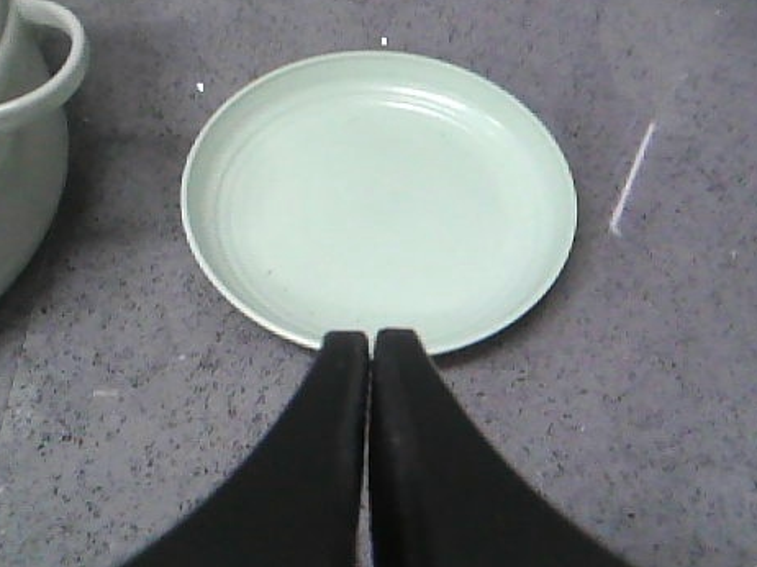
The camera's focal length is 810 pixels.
[INFO] fingertips → the green plate at (382, 182): 0.32 m
